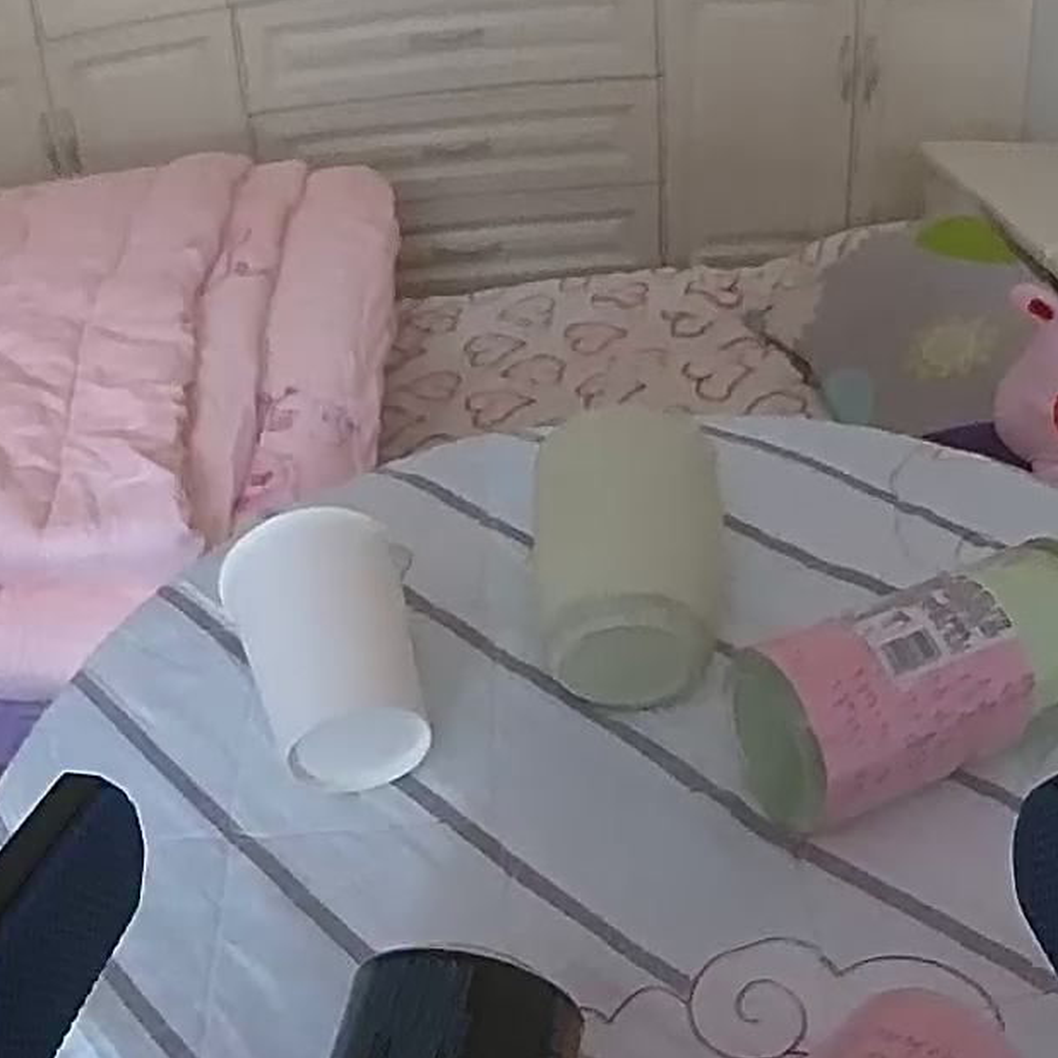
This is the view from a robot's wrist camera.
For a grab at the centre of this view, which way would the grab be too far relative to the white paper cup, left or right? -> Right
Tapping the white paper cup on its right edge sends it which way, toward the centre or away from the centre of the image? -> Away from the centre
